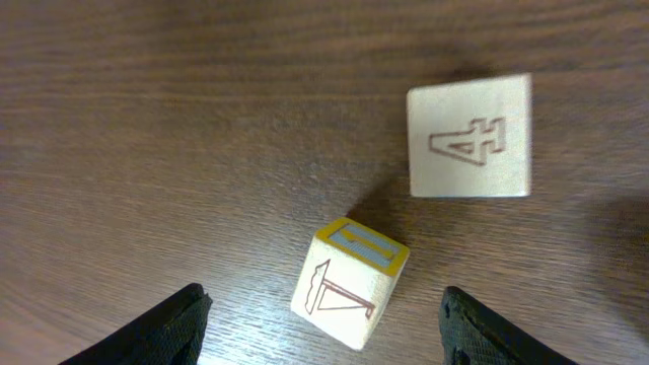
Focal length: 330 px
From the camera's viewpoint, is the spot at (289, 316) closer in than the spot at (54, 24)?
Yes.

Estimate how far from the lens the spot at (594, 207) is.
Approx. 10.2 cm.

Which of the spot at (378, 134) and the spot at (544, 69) is at the greater distance from the camera?
The spot at (378, 134).

Tell me how far into the scene the spot at (571, 57) sits, measured from the camera.
Approx. 10.0 cm.

Is the spot at (98, 159) at less than 9.1 cm from the camera?
No.

